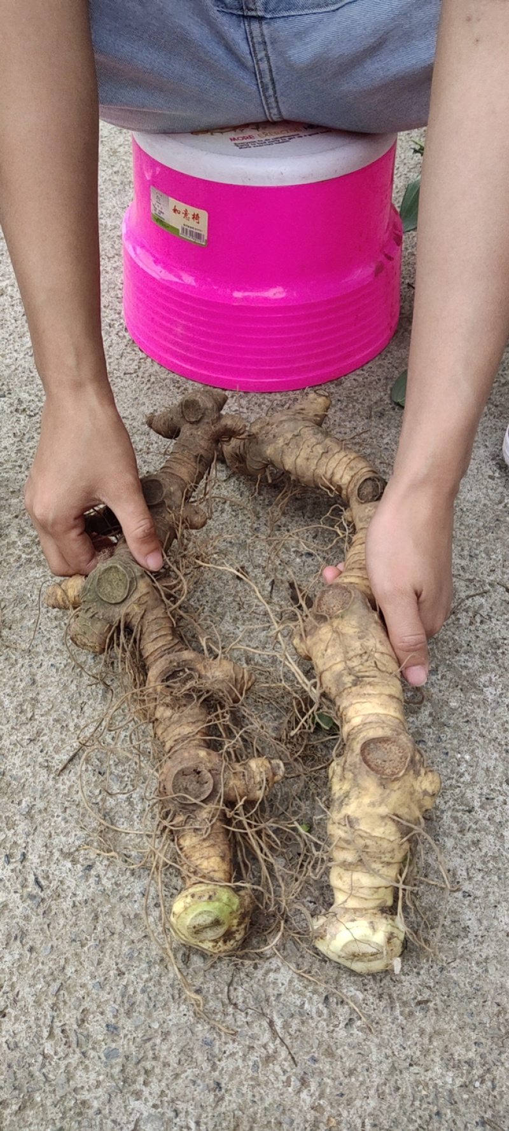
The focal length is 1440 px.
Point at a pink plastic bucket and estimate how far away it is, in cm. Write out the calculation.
Pixel: (261, 253)
Edge pixels: (126, 269), (399, 238)
Span in the image = √((399 − 126)² + (269 − 238)²) = 275 px
Actual span ≈ 26.0 cm
Distance from the camera = focal length × actual span ÷ span in the image = 1440 × 26.0 ÷ 275 = 136.1 cm
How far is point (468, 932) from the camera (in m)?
1.044
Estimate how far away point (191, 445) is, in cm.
125.7
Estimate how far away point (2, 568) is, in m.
1.282
